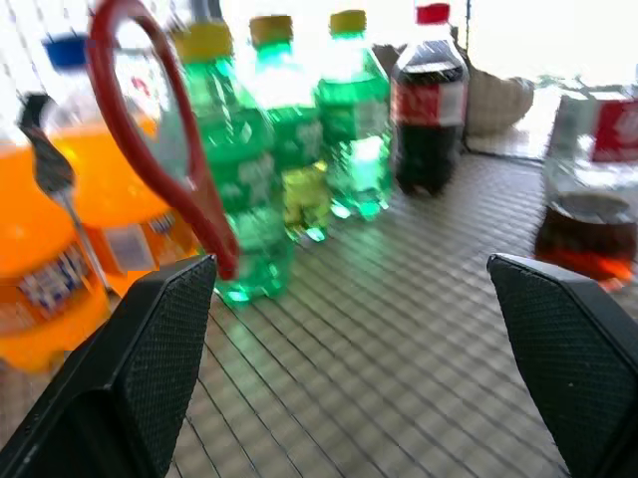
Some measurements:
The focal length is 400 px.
| straight-line distance the spot at pixel [547, 285] to the spot at pixel [561, 208] (inches) | 7.0 |
| the spot at pixel [561, 208] compared to the spot at pixel [547, 285], nearer | spot at pixel [547, 285] |
| the spot at pixel [460, 273] observed depth (inches) | 10.2 |
